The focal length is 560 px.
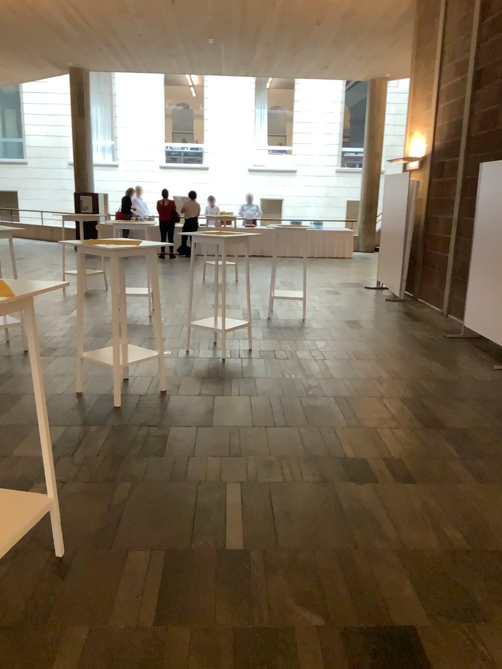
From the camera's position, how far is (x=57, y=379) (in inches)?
184

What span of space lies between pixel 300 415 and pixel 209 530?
1.54m

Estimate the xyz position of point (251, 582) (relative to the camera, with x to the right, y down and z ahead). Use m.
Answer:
(0.00, 1.02, 2.26)

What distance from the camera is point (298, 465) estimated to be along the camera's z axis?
3270 mm

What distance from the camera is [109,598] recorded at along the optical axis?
7.05 ft

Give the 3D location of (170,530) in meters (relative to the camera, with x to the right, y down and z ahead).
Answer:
(-0.38, 0.93, 2.60)

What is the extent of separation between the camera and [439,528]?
2678mm

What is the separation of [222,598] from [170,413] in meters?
1.94

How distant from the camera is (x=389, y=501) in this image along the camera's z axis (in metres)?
2.89

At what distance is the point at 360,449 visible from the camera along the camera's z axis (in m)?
3.49

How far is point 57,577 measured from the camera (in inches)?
89.1

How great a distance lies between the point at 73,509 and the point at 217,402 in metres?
1.62

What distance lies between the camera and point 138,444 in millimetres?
3496

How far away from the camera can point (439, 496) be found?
2.96 metres

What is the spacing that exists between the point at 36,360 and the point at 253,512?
4.29 ft

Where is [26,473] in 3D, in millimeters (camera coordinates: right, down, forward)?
(-1256, 782, 3094)

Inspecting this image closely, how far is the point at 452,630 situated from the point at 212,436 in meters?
1.92
